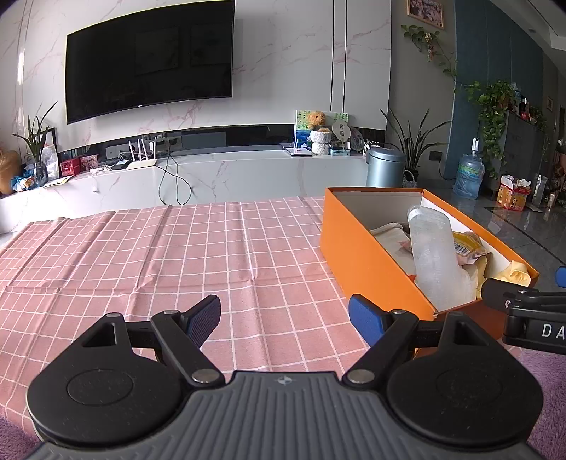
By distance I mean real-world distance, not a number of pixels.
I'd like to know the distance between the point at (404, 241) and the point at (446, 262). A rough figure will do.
About 14 cm.

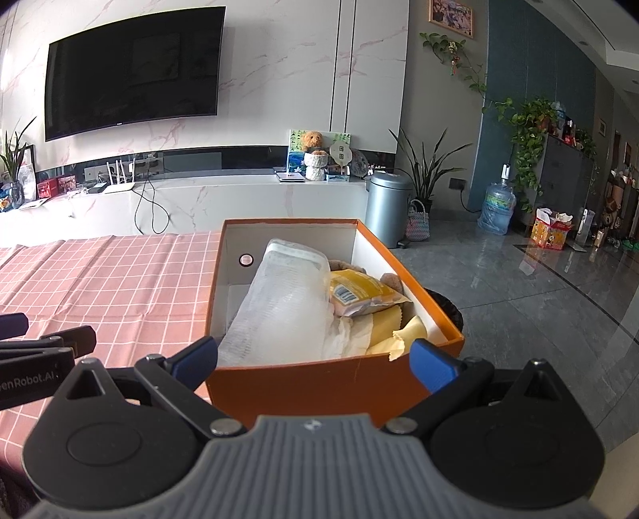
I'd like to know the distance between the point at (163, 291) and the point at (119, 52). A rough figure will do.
About 165 cm.

